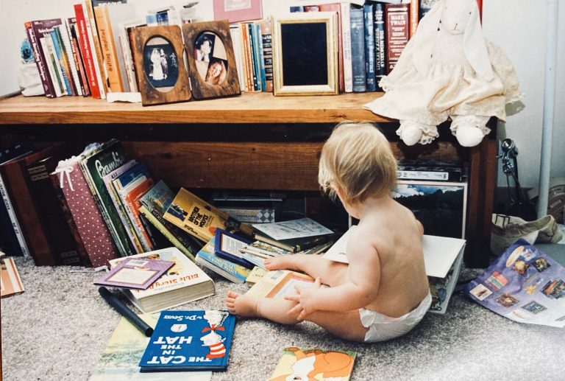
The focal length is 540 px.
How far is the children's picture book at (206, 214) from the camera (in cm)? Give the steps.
Endpoints: (178, 191), (252, 235)
Actual span ≈ 26.6 cm
Span in the image = √((252 - 178)² + (235 - 191)²) = 86 px
Distance from the camera = focal length · actual span / span in the image = 540 · 26.6 / 86 = 167.0 cm
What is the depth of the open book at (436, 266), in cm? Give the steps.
Endpoints: (338, 238), (456, 284)
Actual span ≈ 31.0 cm
Span in the image = √((456 - 338)² + (284 - 238)²) = 127 px
Distance from the camera = focal length · actual span / span in the image = 540 · 31.0 / 127 = 131.8 cm
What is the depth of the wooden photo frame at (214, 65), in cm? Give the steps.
Endpoints: (204, 21), (217, 97)
Actual span ≈ 23.6 cm
Span in the image = √((217 - 204)² + (97 - 21)²) = 77 px
Distance from the camera = focal length · actual span / span in the image = 540 · 23.6 / 77 = 165.5 cm
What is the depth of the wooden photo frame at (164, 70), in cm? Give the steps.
Endpoints: (154, 25), (166, 103)
Actual span ≈ 23.5 cm
Span in the image = √((166 - 154)² + (103 - 25)²) = 79 px
Distance from the camera = focal length · actual span / span in the image = 540 · 23.5 / 79 = 160.6 cm
